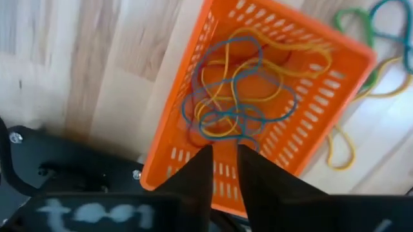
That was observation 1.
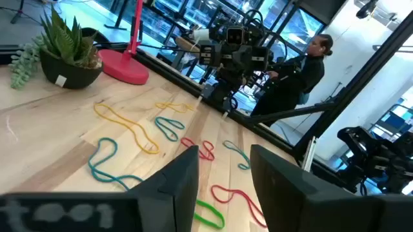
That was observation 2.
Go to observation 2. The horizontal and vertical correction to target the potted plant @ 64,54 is 246 mm to the left and 37 mm up.
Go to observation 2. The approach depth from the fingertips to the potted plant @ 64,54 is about 258 mm.
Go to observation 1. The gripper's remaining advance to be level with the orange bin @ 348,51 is 44 mm.
